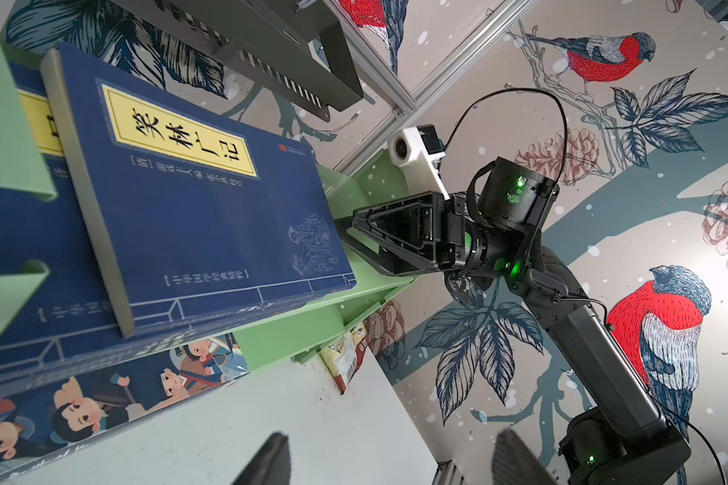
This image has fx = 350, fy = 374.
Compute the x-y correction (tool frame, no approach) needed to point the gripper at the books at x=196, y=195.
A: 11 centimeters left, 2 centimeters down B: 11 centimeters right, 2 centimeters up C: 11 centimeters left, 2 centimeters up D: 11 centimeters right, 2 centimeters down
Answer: C
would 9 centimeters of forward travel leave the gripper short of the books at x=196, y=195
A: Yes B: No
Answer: A
